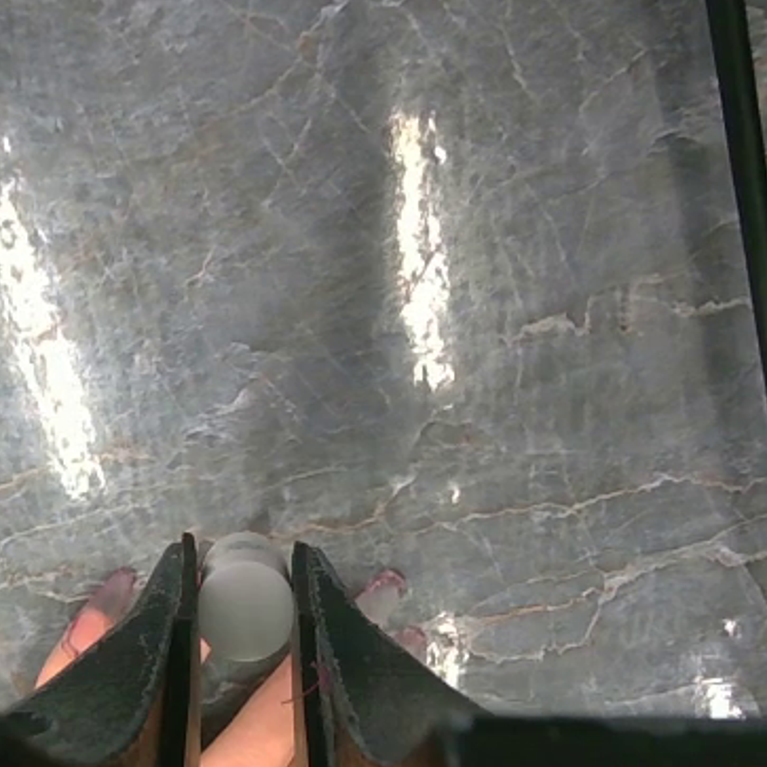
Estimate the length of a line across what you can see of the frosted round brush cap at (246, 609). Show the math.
Physical span: about 2.1 cm
Edge pixels: (246, 533), (246, 660)
Span in pixels = 660 - 533 = 127 px
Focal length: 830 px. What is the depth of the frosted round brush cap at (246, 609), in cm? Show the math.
Depth = focal length * physical span / span in pixels = 830 * 2.1 / 127 = 13.7 cm
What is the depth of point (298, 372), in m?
0.165
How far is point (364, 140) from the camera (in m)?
0.144
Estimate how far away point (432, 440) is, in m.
0.170
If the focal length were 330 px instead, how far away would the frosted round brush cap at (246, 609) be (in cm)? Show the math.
Depth = focal length * physical span / span in pixels = 330 * 2.1 / 127 = 5.5 cm
